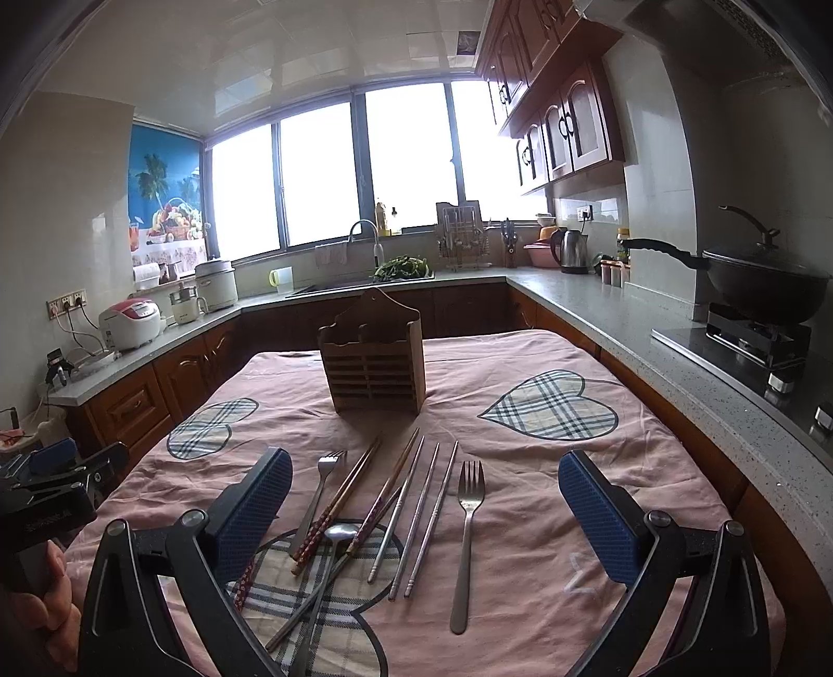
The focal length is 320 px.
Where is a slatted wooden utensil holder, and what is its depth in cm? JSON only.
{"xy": [371, 349], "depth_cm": 45.7}
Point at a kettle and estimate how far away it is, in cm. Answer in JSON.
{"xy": [573, 259], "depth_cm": 142.9}
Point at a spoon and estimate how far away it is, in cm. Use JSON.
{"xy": [339, 532], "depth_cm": 26.7}
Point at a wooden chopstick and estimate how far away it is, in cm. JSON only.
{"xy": [365, 527], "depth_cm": 27.0}
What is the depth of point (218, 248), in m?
2.162
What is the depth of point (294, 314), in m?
1.575
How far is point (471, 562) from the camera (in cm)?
22.9
